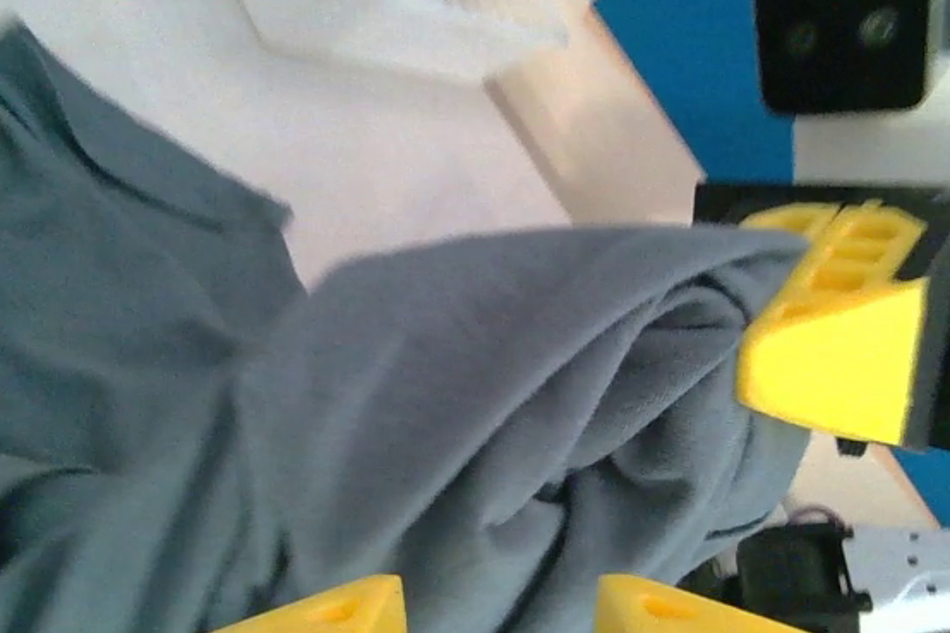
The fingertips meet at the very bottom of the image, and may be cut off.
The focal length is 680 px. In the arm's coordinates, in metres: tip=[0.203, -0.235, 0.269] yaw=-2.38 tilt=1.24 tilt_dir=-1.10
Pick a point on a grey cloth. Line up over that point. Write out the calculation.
Grey cloth: pixel (158, 342)
Where the gripper would land: below the image
Error right in the image ≈ -0.028 m
Error up in the image ≈ 0.181 m
Image right, in the arm's axes = (cos(yaw), sin(yaw)) = (cos(-2.38), sin(-2.38)) = (-0.724, -0.690)
Image up, in the arm's axes = (-sin(yaw), cos(yaw)) = (0.690, -0.724)
Move = error right · image right + error up · image up = -0.028 · (-0.724, -0.690) + 0.181 · (0.690, -0.724) = (0.145, -0.112) m
Goal = tip + move = (0.203, -0.235) + (0.145, -0.112) = (0.348, -0.347) m
Length of the move = √(0.145² + (-0.112)²) = 0.183 m
Lined up before moving (within 0.02 m)? 0.183 ≥ 0.02, so no
